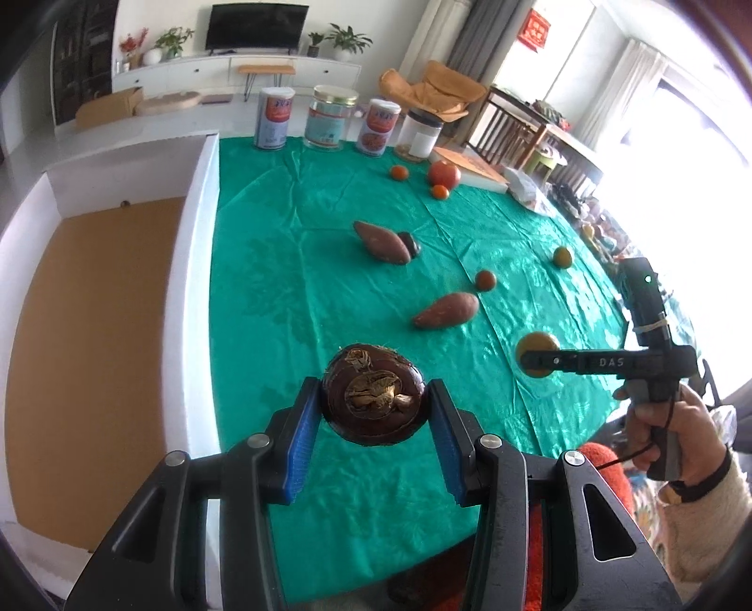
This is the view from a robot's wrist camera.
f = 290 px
Width-wise, the dark fruit at (374, 389) comes in at four centimetres.
Width-wise, the smaller sweet potato at (455, 308) comes in at three centimetres.
The estimated distance from the dark fruit at (374, 389) to the smaller sweet potato at (455, 308) is twenty-four centimetres.
